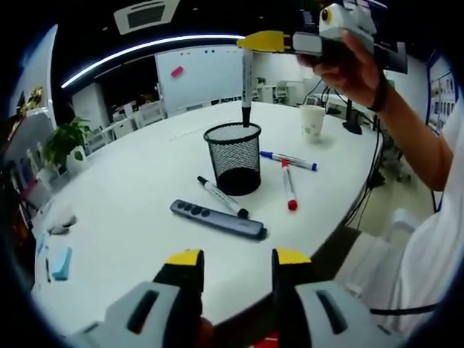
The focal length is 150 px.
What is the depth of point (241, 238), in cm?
18.4
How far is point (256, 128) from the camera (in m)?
0.234
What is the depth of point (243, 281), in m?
0.136
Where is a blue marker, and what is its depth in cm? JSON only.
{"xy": [293, 161], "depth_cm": 30.2}
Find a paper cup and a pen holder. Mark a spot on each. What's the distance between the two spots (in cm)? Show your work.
Paper cup: at (312, 114), depth: about 33.6 cm
Pen holder: at (233, 141), depth: about 19.5 cm
Difference across the image: about 22.9 cm
Depth difference = 33.6 - 19.5 = 14.1 cm
Distance = sqrt(difference across the image^2 + depth difference^2) = sqrt(22.9^2 + 14.1^2) = 26.9 cm
